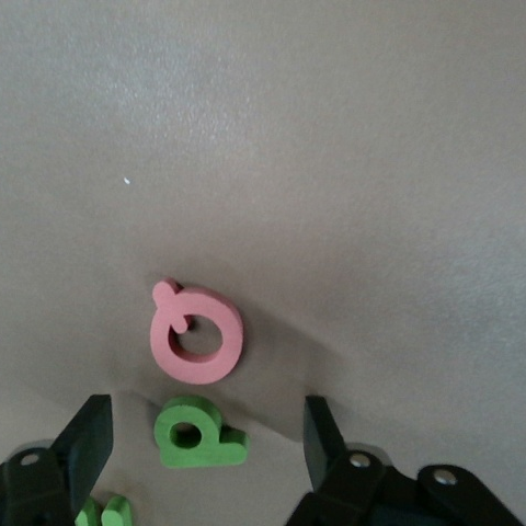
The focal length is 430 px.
- the green letter near (x=197, y=433) camera range: 16.0 cm
- fingertip offset to the pink letter near (x=197, y=334): 0.3 cm left, then 3.9 cm up, then 0.8 cm back
